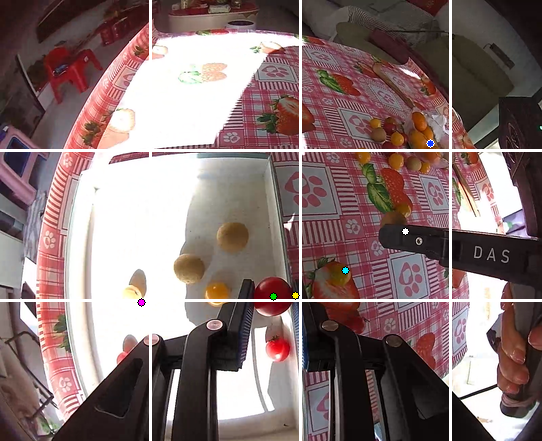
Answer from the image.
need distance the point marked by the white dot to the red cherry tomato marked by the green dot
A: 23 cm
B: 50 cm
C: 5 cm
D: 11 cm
D
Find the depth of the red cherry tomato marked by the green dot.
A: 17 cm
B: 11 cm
B
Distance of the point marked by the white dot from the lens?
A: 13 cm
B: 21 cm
A
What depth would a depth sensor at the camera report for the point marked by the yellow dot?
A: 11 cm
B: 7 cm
A
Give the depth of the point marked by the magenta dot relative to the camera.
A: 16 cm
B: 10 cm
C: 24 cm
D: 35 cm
A
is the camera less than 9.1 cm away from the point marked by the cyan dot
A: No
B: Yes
A
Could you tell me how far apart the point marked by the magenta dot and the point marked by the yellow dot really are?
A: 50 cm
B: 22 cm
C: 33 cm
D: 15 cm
D
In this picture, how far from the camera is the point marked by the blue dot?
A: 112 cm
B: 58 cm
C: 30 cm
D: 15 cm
C
